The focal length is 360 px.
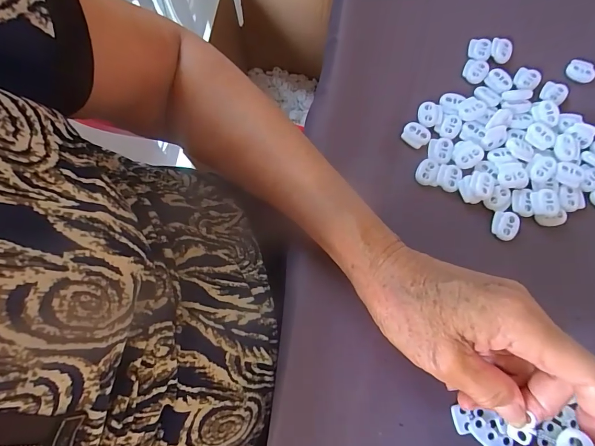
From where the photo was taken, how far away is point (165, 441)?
224 mm

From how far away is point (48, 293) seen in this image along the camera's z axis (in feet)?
0.491

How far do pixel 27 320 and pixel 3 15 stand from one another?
12.9 centimetres

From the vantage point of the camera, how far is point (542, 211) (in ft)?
0.888

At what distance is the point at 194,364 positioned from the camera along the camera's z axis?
0.775ft

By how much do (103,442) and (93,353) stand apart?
0.051 metres

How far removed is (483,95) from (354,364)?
23.9cm

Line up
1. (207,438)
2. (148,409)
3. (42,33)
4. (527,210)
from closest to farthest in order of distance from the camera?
(42,33), (148,409), (207,438), (527,210)

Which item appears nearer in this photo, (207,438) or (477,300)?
(477,300)

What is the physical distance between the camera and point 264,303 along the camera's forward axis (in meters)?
0.290

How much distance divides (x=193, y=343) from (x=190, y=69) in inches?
7.65

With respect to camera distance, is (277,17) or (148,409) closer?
(148,409)

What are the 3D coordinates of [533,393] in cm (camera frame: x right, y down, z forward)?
(12.8, 9.3, 19.7)

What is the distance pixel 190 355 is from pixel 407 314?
0.140 meters

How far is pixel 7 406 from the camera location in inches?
5.48

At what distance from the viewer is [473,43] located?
316 mm

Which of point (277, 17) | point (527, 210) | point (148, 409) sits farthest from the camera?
point (277, 17)

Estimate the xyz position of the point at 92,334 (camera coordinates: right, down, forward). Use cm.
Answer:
(-9.4, 5.1, 16.6)

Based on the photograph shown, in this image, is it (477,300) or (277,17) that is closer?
(477,300)

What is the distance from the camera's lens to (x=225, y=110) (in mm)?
254

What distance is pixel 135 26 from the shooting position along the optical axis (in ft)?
0.751

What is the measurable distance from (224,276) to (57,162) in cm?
13.6

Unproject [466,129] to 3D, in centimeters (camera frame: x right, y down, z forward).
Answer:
(13.8, -7.7, 29.6)
